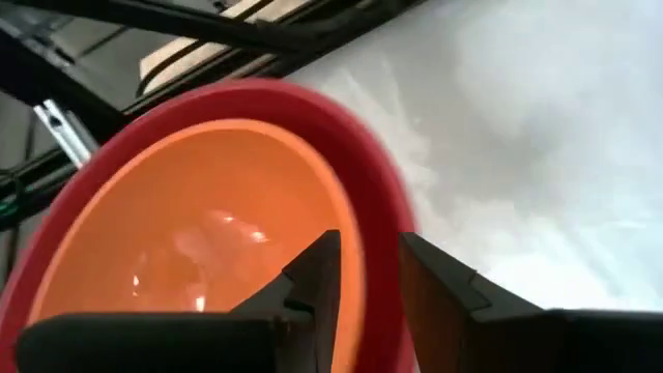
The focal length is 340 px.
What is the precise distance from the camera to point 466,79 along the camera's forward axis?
0.351 m

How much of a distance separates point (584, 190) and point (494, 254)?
3.48 inches

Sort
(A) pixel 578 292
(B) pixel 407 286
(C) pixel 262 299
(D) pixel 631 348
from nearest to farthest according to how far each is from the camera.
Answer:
(D) pixel 631 348
(C) pixel 262 299
(B) pixel 407 286
(A) pixel 578 292

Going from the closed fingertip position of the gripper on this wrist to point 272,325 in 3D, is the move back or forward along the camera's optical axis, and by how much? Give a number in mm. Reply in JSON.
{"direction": "back", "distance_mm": 74}

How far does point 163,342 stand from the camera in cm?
3.4

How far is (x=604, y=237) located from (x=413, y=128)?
0.598 ft

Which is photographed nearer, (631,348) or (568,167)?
(631,348)

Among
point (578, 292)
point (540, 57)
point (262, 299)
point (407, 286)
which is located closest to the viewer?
point (262, 299)

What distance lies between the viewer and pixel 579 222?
25.4 centimetres

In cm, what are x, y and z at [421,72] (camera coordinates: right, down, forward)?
(10.0, -13.1, 37.7)

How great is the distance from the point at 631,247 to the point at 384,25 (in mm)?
350

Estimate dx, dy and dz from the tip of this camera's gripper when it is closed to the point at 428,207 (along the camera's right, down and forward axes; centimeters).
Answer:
(7.5, -0.1, 19.1)

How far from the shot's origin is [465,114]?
1.089 ft

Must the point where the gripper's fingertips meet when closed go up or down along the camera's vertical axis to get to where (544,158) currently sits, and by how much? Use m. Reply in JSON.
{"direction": "up", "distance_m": 0.044}

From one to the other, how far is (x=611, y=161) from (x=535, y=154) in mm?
54

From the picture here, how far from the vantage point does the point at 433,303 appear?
0.239 ft

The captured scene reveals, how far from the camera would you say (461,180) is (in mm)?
302

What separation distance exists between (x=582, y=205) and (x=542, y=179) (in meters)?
0.034

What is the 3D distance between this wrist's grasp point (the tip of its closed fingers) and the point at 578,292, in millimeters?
211

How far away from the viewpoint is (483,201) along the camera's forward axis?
28.6 cm

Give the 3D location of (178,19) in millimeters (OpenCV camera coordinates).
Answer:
(-161, -177, 349)

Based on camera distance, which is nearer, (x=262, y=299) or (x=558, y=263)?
(x=262, y=299)

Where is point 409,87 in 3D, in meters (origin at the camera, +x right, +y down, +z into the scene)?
(0.086, -0.112, 0.373)

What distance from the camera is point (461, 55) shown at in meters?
0.368

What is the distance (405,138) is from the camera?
343 millimetres

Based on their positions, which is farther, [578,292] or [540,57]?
[540,57]

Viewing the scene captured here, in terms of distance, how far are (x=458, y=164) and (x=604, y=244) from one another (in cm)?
12.4
